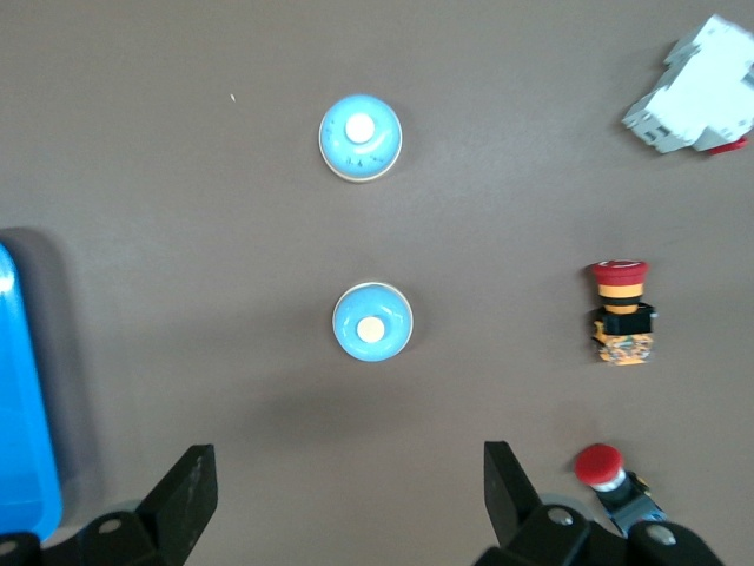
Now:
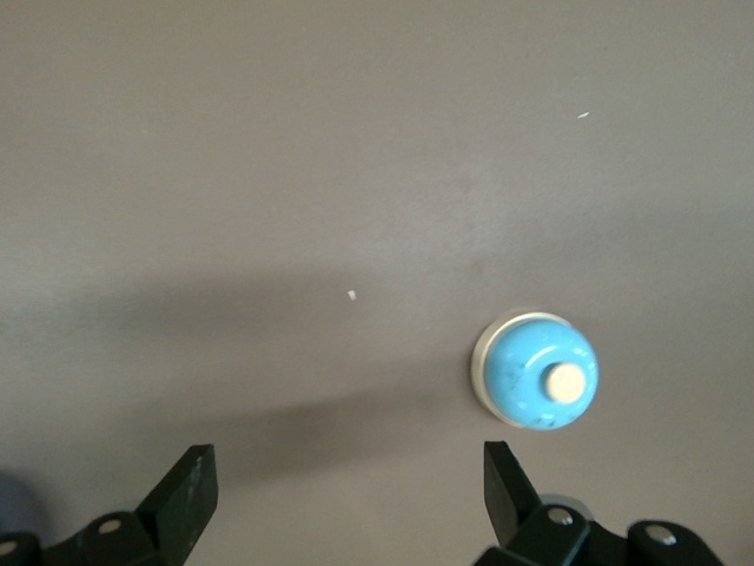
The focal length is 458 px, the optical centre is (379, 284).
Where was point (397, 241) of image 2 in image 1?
[260, 54]
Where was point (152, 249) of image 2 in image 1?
[100, 75]
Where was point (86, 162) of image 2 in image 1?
[52, 18]
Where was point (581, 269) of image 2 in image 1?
[400, 63]
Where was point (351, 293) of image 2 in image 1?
[232, 94]
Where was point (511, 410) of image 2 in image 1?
[334, 157]
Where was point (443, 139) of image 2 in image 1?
out of view
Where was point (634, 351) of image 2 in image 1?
[448, 124]
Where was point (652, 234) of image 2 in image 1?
[456, 30]
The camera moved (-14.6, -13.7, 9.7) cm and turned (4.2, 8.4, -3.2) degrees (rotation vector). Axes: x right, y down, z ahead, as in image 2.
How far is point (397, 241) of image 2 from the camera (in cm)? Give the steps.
Match in image 1: (260, 54)
Lens distortion: small
Corrected for the turn = (260, 54) rotated by (-4.2, -8.4, 3.2) degrees = (203, 77)
Parallax in x = 203 - 397 = -194 px
Pixels from centre = 203 - 379 = -176 px
Depth = (focal length * move right - pixels from centre * move ahead) / parallax = (458 * (-14.6) - (-176) * 9.7) / (-194) = (-6686.8 - (-1707.2)) / (-194) = -4979.6 / (-194) = 25.7 cm
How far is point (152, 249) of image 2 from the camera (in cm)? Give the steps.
Match in image 1: (100, 75)
Lens distortion: small
Corrected for the turn = (100, 75) rotated by (-4.2, -8.4, 3.2) degrees = (23, 77)
Parallax in y = 77 - 249 = -172 px
Pixels from centre = 77 - 284 = -207 px
Depth = (focal length * move down - pixels from centre * move ahead) / parallax = (458 * (-13.7) - (-207) * 9.7) / (-172) = (-6274.6 - (-2007.9)) / (-172) = -4266.7 / (-172) = 24.8 cm
